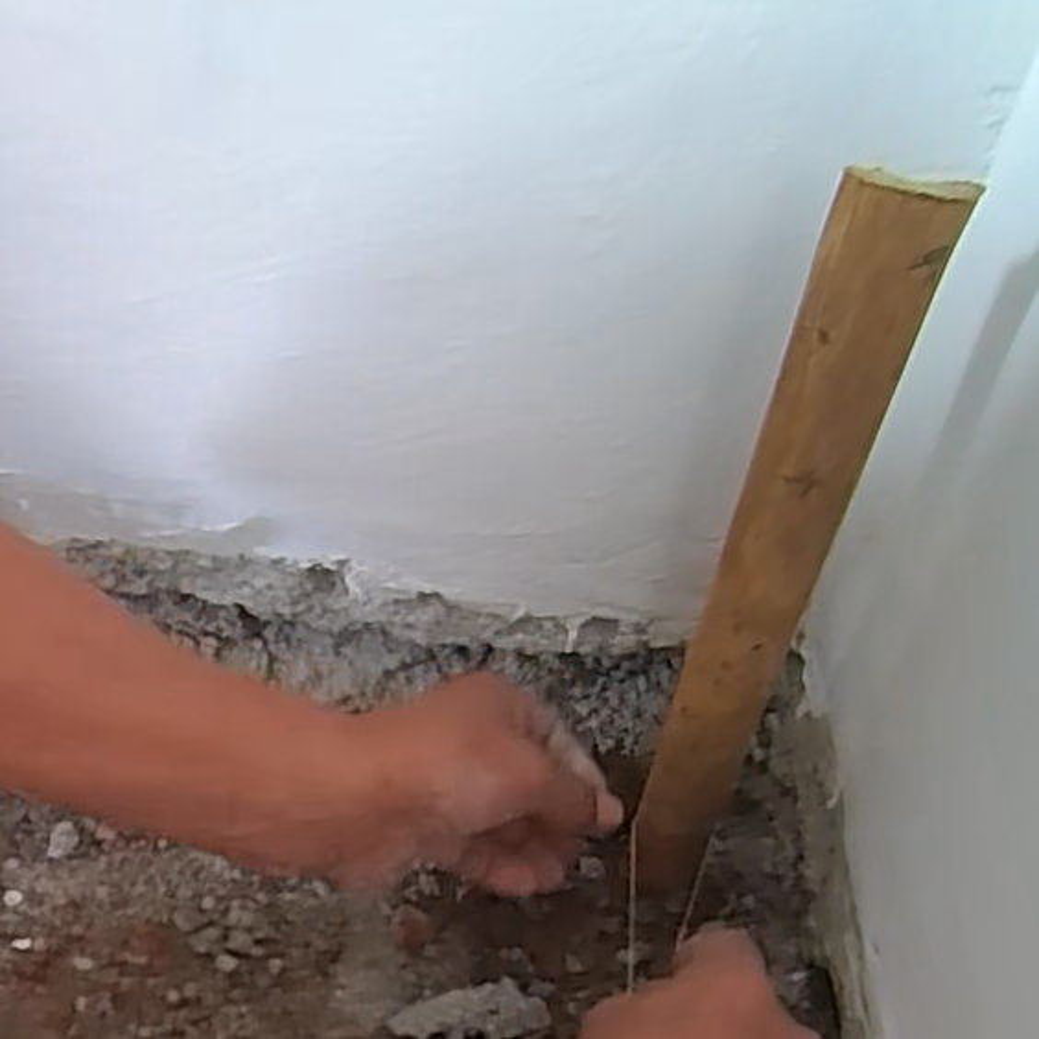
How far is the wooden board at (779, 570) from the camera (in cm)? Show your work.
Opposite edges: (957, 183), (626, 982)
Physical size ≈ 31.5 cm
Apparent size = √((957 − 626)² + (982 − 183)²) = 865 px
Focal length ≈ 1050 px
Depth = focal length × physical size / apparent size = 1050 × 31.5 / 865 = 38.2 cm
